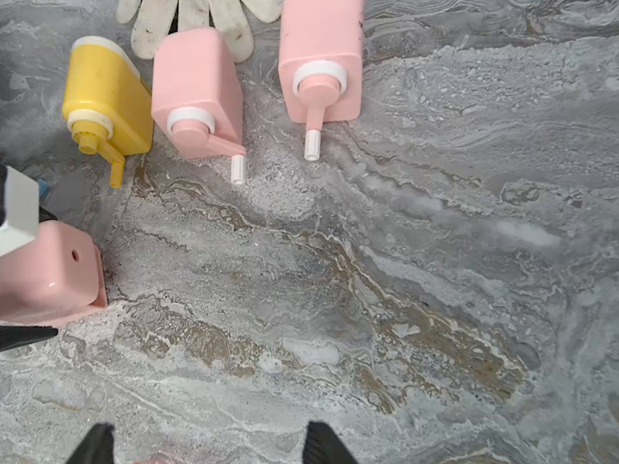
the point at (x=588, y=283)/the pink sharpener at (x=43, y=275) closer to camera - The pink sharpener at (x=43, y=275).
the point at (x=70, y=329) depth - 30.0 cm.
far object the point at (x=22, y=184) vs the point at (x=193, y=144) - The point at (x=193, y=144).
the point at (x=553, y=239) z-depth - 29.9 cm.
